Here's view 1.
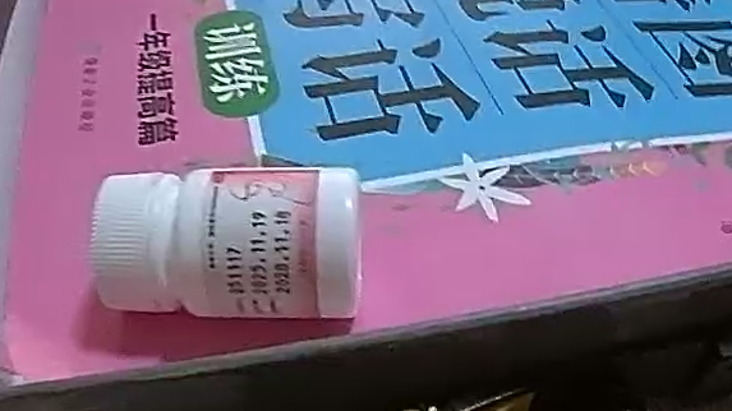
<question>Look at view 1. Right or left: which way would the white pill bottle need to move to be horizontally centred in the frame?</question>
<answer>Right.</answer>
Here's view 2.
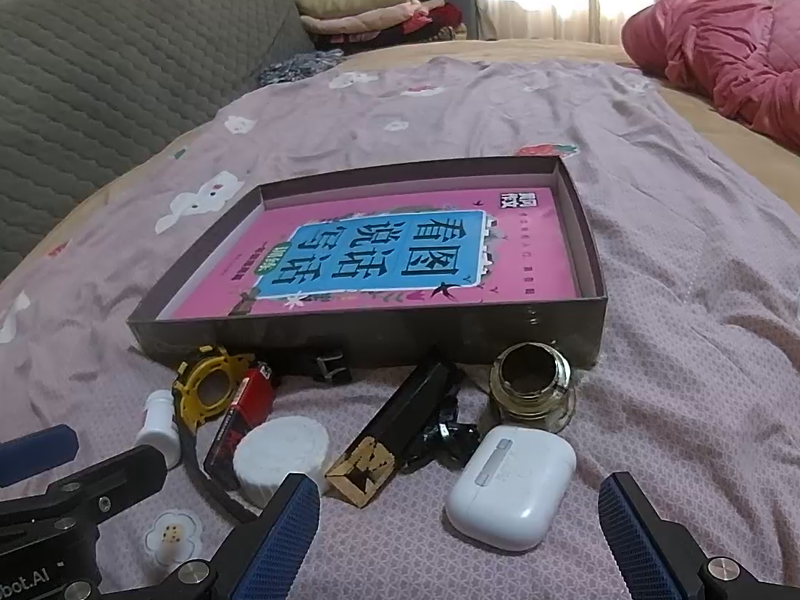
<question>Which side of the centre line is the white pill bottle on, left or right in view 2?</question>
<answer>Left.</answer>
